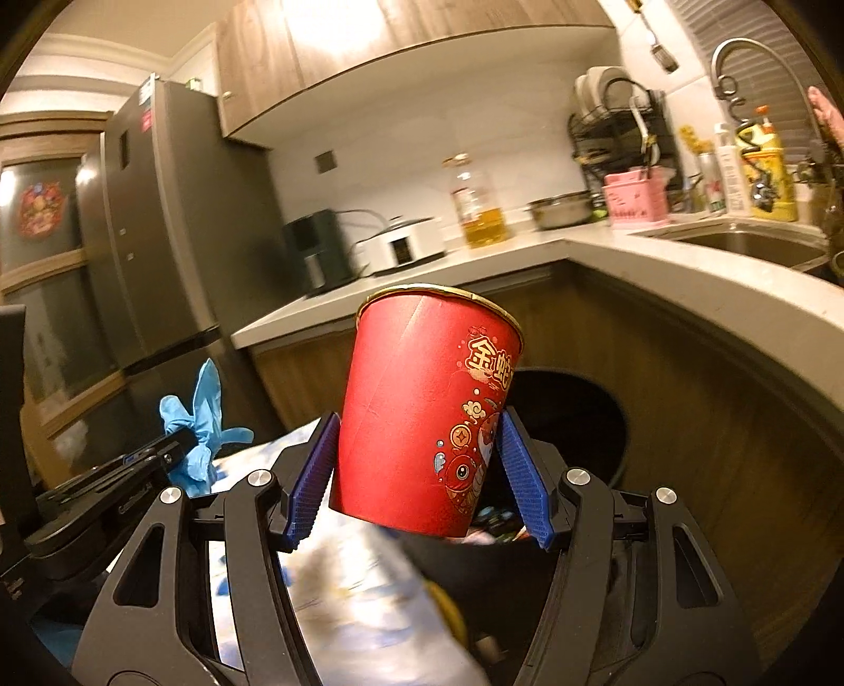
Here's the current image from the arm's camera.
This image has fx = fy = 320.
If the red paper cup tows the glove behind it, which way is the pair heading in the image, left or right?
Right

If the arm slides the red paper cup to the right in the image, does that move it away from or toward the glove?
Away from

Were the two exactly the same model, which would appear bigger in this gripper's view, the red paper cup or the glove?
The red paper cup

